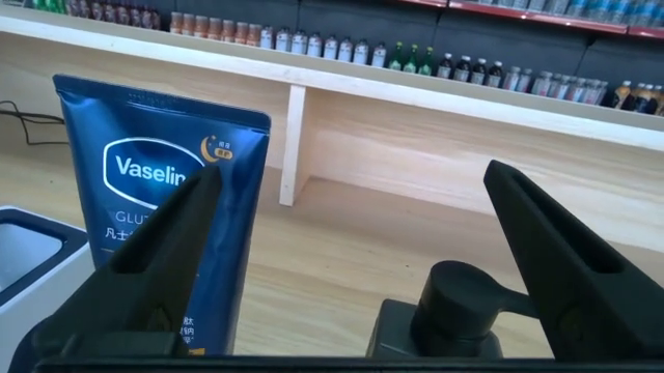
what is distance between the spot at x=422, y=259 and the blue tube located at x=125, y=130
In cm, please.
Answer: The spot at x=422, y=259 and the blue tube located at x=125, y=130 sit about 32.5 centimeters from each other.
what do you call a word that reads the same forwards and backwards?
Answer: a palindrome
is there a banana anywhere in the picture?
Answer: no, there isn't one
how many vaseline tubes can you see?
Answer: just one
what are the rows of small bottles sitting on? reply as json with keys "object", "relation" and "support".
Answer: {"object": "small bottles", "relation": "on", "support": "wooden shelf"}
